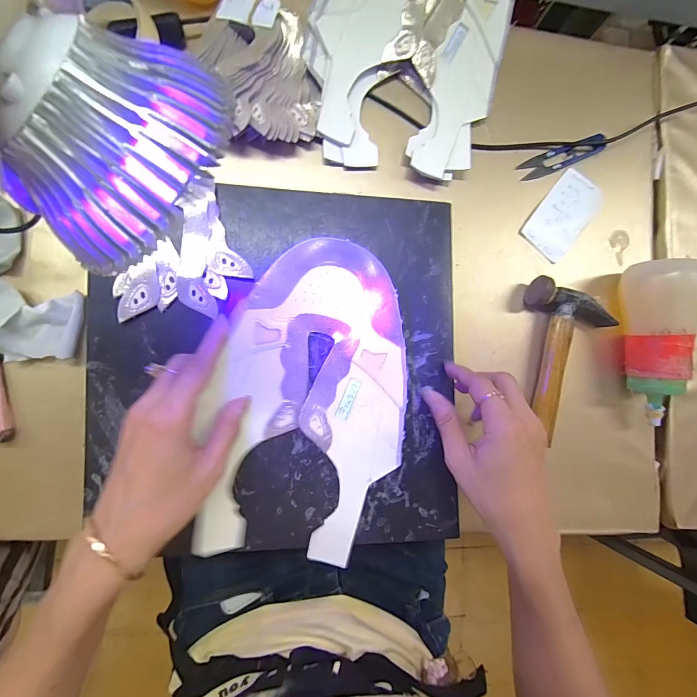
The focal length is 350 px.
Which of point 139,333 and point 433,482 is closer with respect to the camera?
point 139,333

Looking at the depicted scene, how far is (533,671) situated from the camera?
0.906 ft

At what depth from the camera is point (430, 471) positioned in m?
0.312

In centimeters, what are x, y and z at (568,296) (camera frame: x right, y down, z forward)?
(21.0, -5.0, 33.7)

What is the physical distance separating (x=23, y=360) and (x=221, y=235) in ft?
0.627

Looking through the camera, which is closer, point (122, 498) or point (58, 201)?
point (58, 201)

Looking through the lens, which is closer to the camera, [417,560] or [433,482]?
[433,482]

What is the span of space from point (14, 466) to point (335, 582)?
30.3 centimetres

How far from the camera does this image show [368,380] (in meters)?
0.307

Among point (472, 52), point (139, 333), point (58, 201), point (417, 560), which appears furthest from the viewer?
point (417, 560)

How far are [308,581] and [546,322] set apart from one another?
35.6cm

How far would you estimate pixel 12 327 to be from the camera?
0.281 m

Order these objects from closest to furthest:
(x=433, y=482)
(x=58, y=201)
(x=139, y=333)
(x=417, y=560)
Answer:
(x=58, y=201) → (x=139, y=333) → (x=433, y=482) → (x=417, y=560)

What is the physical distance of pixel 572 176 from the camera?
37.3cm

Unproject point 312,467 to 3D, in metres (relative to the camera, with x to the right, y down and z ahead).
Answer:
(-0.031, 0.101, 0.300)

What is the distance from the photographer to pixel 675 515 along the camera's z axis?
36.3 centimetres

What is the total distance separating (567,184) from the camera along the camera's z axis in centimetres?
37.1

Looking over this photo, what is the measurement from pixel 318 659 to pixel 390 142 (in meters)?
0.471

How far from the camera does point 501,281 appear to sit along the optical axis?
0.361m

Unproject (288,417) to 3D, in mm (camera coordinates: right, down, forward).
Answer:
(-50, 58, 295)

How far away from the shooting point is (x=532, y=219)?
36.4cm

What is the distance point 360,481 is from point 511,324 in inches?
8.48

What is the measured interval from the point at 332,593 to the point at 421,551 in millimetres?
128
